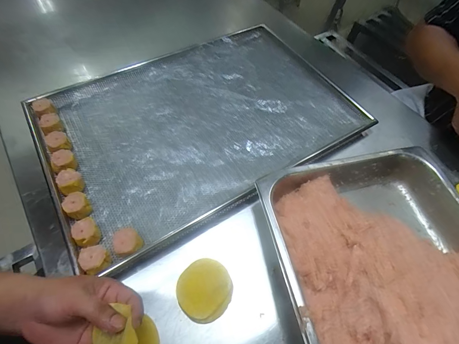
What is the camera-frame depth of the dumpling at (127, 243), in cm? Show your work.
Edges: (112, 241), (143, 241)
Real size across the view ≈ 4.8 cm
Size in the image = 143 - 112 = 31 px
Focal length ≈ 260 px
Distance from the camera = focal length · real size / size in the image = 260 · 4.8 / 31 = 40.3 cm
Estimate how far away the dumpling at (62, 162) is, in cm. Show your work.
Edges: (50, 164), (76, 159)
Real size across the view ≈ 4.7 cm
Size in the image = √((76 - 50)² + (164 - 159)²) = 26 px
Distance from the camera = focal length · real size / size in the image = 260 · 4.7 / 26 = 47.0 cm
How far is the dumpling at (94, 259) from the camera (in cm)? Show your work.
Edges: (77, 259), (111, 259)
Real size across the view ≈ 4.8 cm
Size in the image = 111 - 77 = 34 px
Distance from the camera = focal length · real size / size in the image = 260 · 4.8 / 34 = 36.7 cm
